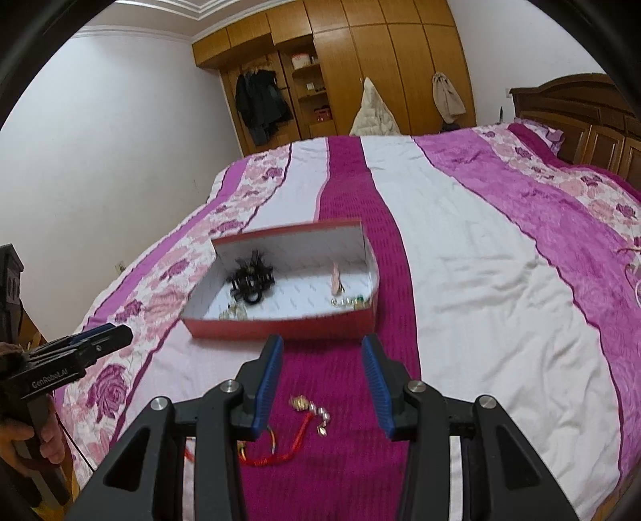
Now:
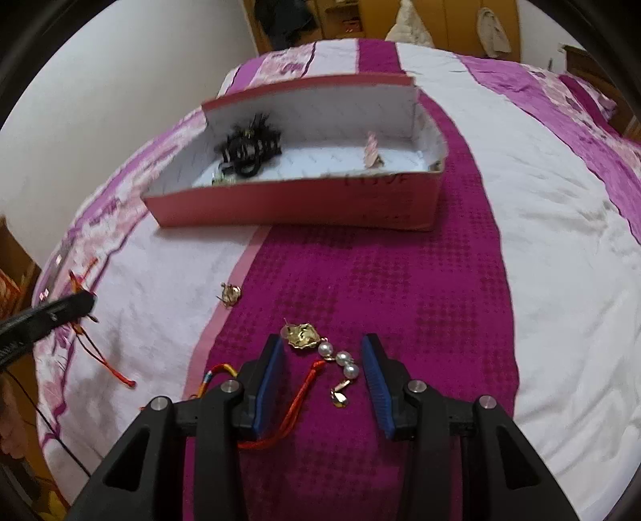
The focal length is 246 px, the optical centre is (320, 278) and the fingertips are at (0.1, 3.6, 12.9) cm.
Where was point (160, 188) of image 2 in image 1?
[191, 310]
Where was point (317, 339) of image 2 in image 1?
[307, 403]
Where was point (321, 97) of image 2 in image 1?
[299, 239]
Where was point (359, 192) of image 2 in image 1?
[326, 324]
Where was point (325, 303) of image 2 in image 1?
[311, 387]
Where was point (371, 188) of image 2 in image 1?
[332, 321]
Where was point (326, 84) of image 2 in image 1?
[301, 230]
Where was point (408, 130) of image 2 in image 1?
[362, 255]
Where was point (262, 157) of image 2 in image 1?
[262, 288]
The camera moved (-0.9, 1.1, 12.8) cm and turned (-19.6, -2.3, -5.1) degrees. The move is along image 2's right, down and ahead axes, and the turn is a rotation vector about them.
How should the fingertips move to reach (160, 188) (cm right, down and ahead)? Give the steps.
Same point in image 1: (191, 310)
Lens distortion: too large to triangulate
Estimated depth ≈ 21.9 cm
Right of the camera ≈ -17.9 cm
Down from the camera ≈ -10.1 cm
From the fingertips = (right, down, depth) − fingertips = (-17.9, -10.1, 21.9) − (0.1, 3.6, 12.9) = (-18.0, -13.7, 9.0) cm
Would closing now pinch that exact spot? no
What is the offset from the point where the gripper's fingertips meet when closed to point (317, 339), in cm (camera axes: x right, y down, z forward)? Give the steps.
Same point in image 1: (307, 403)
Lens distortion: too large to triangulate
Estimated depth ≈ 12.9 cm
Right of the camera = (x − centre x) × depth / focal length = (317 − 320) × 12.9 / 246 = -0.2 cm
Down from the camera = (y − centre y) × depth / focal length = (339 − 278) × 12.9 / 246 = 3.2 cm
From the fingertips = (right, down, depth) − fingertips = (-0.2, 3.2, 12.9) − (0.1, 3.6, 12.9) = (-0.3, -0.4, 0.0) cm
Would closing now pinch that exact spot? yes
